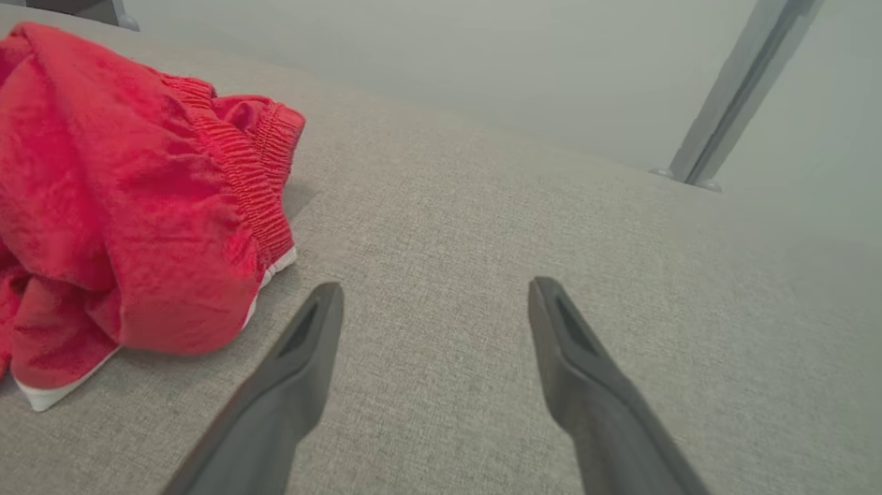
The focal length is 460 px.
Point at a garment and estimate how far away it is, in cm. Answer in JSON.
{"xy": [46, 207], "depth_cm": 14.1}
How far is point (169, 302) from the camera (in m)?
0.157
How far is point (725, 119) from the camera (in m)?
0.621
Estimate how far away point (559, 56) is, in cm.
63.5
